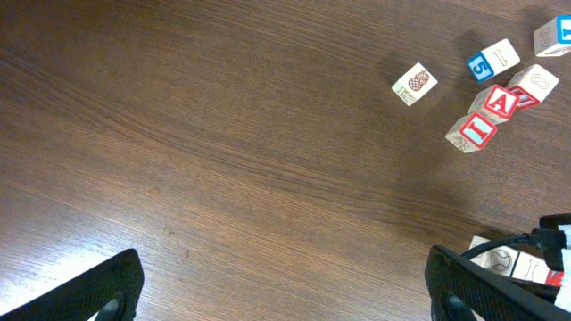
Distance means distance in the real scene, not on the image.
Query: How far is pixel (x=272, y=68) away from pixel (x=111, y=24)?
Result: 8.7 inches
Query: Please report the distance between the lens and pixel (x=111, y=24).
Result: 14.6 inches
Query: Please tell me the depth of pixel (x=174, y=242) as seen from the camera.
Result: 13.4 inches
